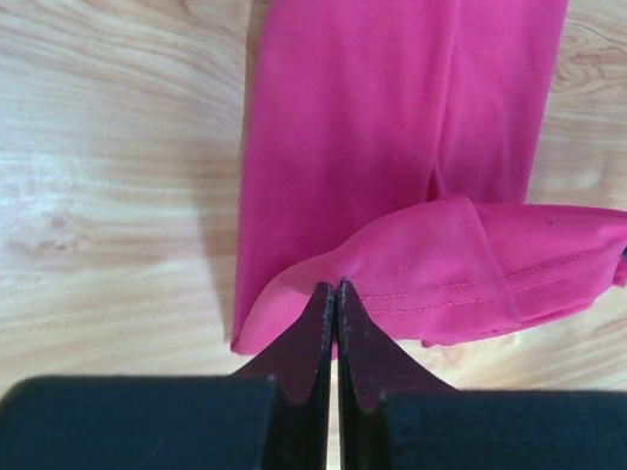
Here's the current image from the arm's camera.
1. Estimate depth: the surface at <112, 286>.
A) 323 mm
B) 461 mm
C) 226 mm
C) 226 mm
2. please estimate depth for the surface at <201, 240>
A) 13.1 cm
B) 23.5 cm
B) 23.5 cm
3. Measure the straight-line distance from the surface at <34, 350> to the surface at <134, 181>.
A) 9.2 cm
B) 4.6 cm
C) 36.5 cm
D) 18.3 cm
A) 9.2 cm
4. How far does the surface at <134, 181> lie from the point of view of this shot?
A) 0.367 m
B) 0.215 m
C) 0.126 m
B) 0.215 m
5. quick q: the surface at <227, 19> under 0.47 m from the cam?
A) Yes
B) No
A) Yes
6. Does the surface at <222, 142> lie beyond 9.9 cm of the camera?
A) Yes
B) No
A) Yes
